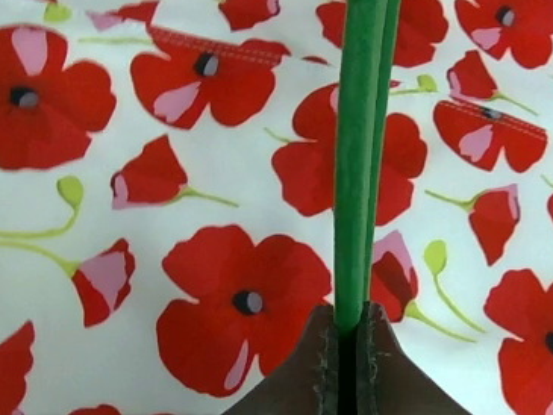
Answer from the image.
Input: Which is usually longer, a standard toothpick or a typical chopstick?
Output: A chopstick.
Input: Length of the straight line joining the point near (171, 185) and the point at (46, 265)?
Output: 49 millimeters
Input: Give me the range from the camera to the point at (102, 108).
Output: 224 millimeters
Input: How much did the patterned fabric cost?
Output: The photo can't show that.
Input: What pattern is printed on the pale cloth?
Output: It has large red poppy-like flowers with pink accents, along with buds on light green stems.
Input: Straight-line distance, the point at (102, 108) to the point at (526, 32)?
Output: 186 millimeters
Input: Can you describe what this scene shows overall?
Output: A long, slim green object rises from a dark gripper at the bottom edge and runs out of the top of the view. Behind it is a white fabric covered in a bold floral print, with some stitched lines visible near the top.
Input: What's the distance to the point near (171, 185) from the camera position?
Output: 217 millimeters
